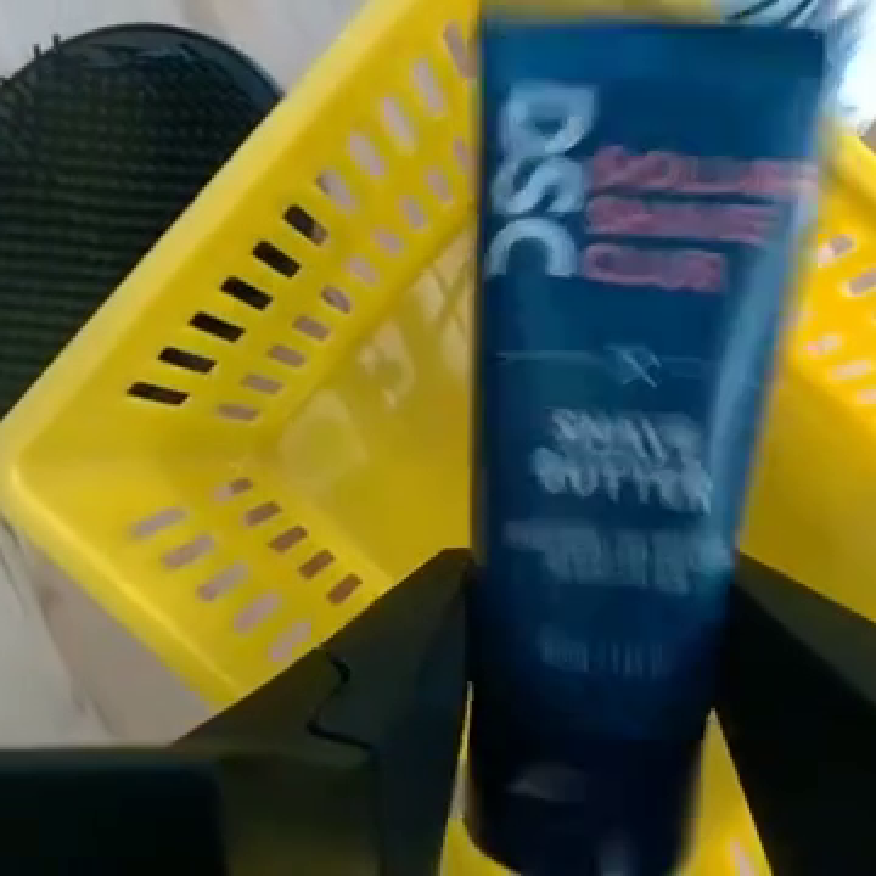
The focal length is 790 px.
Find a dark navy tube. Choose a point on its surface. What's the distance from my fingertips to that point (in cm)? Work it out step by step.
Where the fingertips would meet: pixel (598, 571), depth ≈ 10.9 cm
Dark navy tube: pixel (626, 417), depth ≈ 7.7 cm
Ahead = object depth − fingertip depth = 7.7 − 10.9 = -3.2 cm
Right of the fingertips ≈ 0.0 cm
Down from the fingertips ≈ -2.0 cm
Straight-line distance = √(ahead² + right² + down²) = √((-3.2)² + 0.0² + (-2.0)²) = 3.8 cm
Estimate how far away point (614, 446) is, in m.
0.078
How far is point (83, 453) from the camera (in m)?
0.114
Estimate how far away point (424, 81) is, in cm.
11.4
